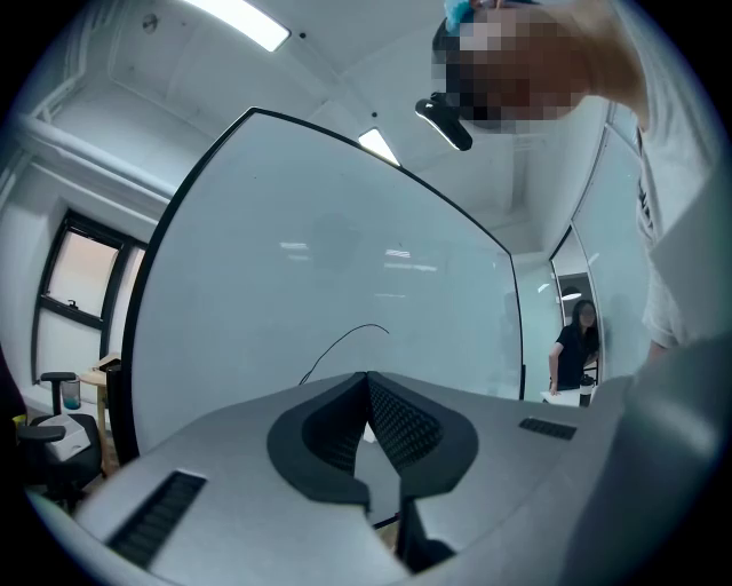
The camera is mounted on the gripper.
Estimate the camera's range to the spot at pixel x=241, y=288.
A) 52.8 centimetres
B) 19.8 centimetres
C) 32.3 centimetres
B) 19.8 centimetres
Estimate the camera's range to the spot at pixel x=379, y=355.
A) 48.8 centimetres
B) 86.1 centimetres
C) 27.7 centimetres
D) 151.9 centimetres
C) 27.7 centimetres
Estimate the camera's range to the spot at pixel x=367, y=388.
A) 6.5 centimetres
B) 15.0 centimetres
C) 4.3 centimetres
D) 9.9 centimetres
D) 9.9 centimetres
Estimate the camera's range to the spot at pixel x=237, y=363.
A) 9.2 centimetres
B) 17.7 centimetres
B) 17.7 centimetres
